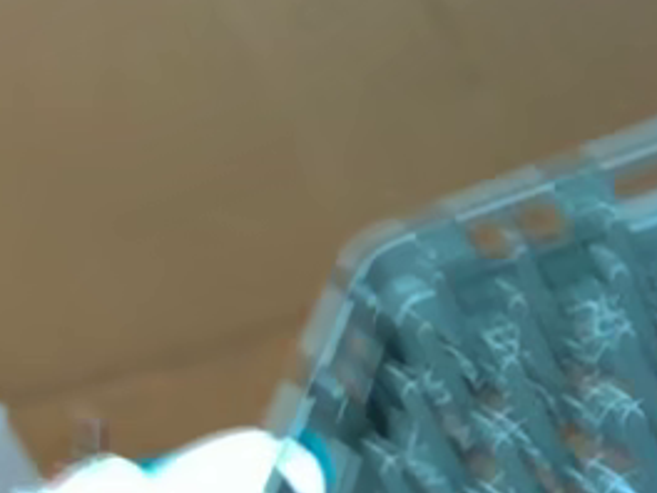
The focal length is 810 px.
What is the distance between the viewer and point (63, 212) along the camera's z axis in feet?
2.624

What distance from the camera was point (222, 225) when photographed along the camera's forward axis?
74.6 cm

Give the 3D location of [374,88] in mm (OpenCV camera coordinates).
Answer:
(35, -124, 635)

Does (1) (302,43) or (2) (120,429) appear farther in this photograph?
(2) (120,429)

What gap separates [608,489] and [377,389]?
149 millimetres

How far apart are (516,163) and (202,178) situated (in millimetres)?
276

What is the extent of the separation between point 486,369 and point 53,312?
21.27 inches

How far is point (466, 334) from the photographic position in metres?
0.544

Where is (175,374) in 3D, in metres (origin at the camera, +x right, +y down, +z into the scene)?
(-0.159, 0.132, 0.832)

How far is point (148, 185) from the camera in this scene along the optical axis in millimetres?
750

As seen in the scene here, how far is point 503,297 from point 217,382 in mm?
324

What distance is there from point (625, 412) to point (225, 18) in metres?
0.423

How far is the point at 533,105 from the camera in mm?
604

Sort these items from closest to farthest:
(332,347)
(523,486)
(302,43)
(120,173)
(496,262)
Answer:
1. (523,486)
2. (332,347)
3. (496,262)
4. (302,43)
5. (120,173)

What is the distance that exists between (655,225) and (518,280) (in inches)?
3.55

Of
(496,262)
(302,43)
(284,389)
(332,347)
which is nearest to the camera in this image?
(332,347)

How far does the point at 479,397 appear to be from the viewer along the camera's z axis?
0.501m

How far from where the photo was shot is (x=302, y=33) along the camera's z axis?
631mm

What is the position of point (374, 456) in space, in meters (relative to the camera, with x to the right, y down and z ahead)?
(0.025, 0.117, 0.453)

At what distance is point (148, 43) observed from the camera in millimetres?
678

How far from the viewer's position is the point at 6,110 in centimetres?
76.1

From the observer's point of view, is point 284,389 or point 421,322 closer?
point 421,322
